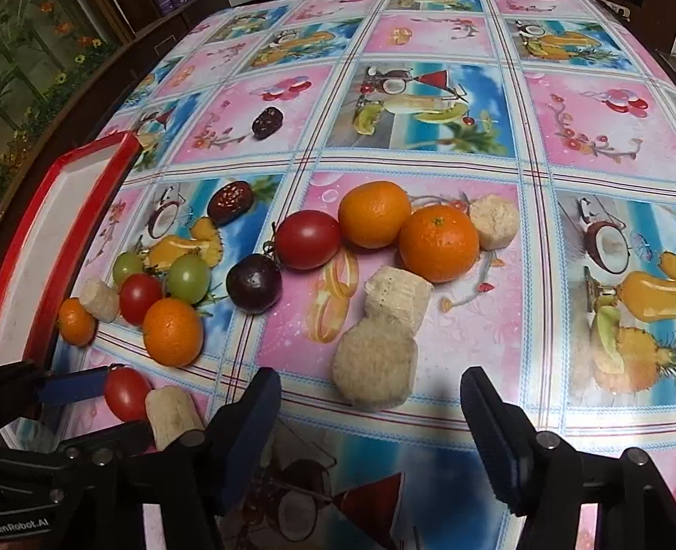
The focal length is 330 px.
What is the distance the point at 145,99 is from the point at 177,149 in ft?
0.684

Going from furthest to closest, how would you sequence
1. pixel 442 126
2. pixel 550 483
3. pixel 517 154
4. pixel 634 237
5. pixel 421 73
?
pixel 421 73
pixel 442 126
pixel 517 154
pixel 634 237
pixel 550 483

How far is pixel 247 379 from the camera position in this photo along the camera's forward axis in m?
0.155

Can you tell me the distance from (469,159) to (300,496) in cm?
20.2

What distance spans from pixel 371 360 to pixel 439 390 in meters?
0.038

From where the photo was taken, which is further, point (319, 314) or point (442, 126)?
point (442, 126)

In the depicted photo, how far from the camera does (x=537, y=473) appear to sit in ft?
0.194

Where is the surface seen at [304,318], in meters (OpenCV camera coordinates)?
(-0.016, 0.021, 0.161)

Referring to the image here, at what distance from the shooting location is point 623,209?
138 millimetres

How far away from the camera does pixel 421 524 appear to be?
104mm

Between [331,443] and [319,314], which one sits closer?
[331,443]

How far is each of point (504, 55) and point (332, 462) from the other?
1.106 ft

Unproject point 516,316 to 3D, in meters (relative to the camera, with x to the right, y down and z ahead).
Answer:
(0.081, 0.018, 0.135)

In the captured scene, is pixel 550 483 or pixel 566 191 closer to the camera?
pixel 550 483

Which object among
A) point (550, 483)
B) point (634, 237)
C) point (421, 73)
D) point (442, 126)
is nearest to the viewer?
point (550, 483)

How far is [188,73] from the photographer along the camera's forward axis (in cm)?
36.7

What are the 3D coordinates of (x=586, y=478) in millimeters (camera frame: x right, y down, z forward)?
(60, 49, 52)

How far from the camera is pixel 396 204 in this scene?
0.146 m

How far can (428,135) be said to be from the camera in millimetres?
198

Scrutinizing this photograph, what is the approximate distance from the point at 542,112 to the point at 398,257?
16.0 cm

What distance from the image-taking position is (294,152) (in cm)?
21.9

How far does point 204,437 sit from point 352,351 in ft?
0.208

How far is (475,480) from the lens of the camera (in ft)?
0.355
